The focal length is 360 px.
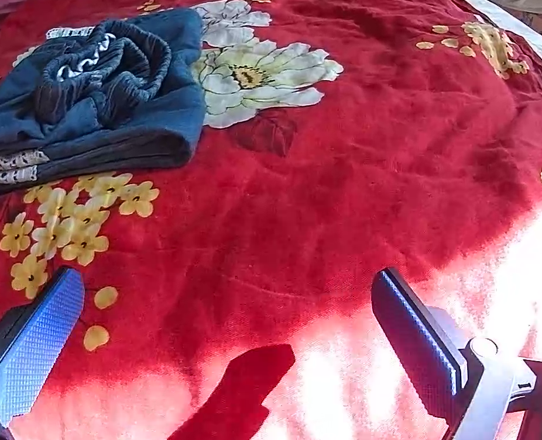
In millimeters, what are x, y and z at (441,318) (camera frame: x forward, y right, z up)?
(87, 46, -28)

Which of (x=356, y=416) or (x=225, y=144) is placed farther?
(x=225, y=144)

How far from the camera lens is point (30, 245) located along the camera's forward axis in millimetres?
176

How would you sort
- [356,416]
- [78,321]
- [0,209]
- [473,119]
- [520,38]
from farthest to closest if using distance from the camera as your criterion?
1. [520,38]
2. [473,119]
3. [0,209]
4. [78,321]
5. [356,416]

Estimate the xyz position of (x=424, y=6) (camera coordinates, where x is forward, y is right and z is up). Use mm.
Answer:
(331, 185, 233)

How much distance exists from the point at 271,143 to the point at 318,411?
5.79 inches

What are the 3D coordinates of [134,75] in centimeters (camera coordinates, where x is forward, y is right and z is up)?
(23.1, -9.8, 10.4)

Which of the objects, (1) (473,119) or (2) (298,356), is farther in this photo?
(1) (473,119)

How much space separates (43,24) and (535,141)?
2.394 ft

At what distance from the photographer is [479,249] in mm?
153

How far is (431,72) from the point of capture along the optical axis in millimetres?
249

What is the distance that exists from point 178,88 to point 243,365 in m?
0.187

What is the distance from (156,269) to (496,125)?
241 mm

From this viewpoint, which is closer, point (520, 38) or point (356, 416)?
point (356, 416)

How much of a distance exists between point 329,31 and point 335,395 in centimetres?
33.3

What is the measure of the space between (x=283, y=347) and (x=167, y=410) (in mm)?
54

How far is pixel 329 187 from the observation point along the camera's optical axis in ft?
0.621

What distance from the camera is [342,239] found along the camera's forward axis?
0.168 meters

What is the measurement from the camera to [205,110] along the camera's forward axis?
8.87 inches

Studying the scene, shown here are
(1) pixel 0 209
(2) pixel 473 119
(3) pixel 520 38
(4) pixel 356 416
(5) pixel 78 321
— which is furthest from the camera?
(3) pixel 520 38

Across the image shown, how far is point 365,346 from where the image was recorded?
13.5cm

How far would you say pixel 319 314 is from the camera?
0.146 m

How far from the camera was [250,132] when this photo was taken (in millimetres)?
213
